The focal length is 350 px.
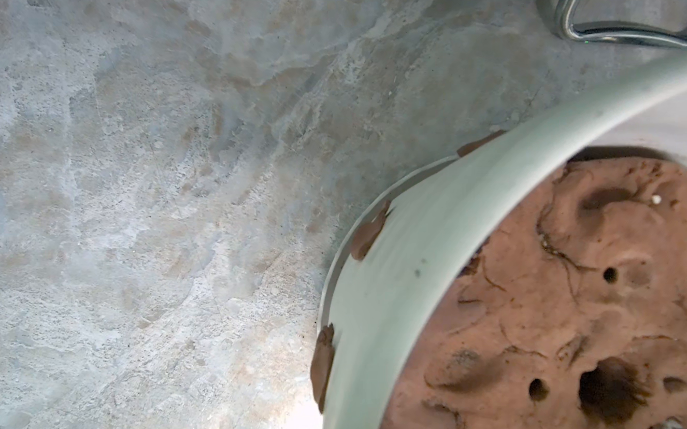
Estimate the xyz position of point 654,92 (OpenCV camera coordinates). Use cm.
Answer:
(5.5, -2.0, 6.5)

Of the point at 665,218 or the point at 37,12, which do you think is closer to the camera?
the point at 665,218

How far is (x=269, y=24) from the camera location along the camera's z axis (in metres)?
0.24

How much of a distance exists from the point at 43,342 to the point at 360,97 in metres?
0.26

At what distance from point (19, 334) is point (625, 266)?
33.8 cm

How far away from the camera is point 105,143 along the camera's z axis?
23.1 centimetres

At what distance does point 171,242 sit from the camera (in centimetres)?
23.1

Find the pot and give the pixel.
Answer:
(411, 236)

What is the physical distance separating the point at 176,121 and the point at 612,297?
246 mm

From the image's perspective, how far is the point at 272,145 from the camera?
9.26 inches

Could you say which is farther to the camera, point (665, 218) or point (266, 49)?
point (266, 49)

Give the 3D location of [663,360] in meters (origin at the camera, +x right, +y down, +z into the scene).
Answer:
(0.113, 0.049, 0.120)

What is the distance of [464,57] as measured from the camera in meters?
0.24

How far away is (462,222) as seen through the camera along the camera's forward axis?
0.07m

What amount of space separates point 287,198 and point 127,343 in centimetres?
14.3

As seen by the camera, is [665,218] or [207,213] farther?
[207,213]

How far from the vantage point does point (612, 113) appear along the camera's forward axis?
64 millimetres

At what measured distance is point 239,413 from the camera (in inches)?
9.10
